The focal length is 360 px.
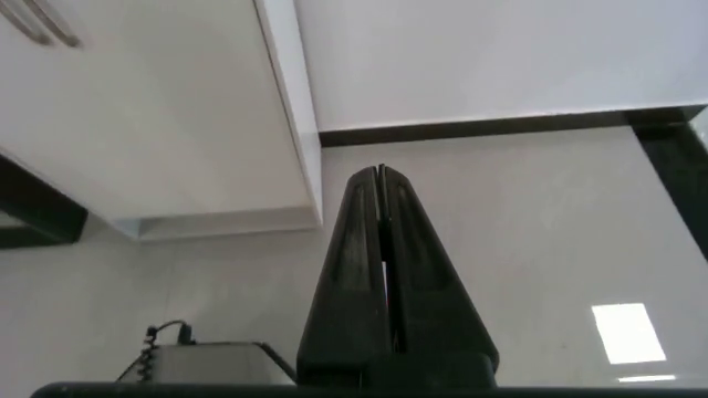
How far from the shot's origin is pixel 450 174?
110.4 centimetres

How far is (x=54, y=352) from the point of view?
0.927 meters

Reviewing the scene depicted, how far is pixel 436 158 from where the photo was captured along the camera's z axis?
1123 mm

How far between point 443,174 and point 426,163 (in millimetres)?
61

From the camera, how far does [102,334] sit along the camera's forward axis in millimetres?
945

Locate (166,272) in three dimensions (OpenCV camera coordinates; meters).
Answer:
(-0.517, 0.208, 1.000)

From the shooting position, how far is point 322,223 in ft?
3.408

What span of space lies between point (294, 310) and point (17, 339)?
722 mm

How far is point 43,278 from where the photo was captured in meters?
0.985

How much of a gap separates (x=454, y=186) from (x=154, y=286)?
903 millimetres

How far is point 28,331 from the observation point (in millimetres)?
942

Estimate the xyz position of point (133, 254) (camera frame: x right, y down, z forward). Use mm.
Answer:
(-619, 161, 1014)

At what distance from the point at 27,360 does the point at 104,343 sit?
0.187 metres

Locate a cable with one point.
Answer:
(151,345)

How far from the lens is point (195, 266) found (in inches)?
39.61
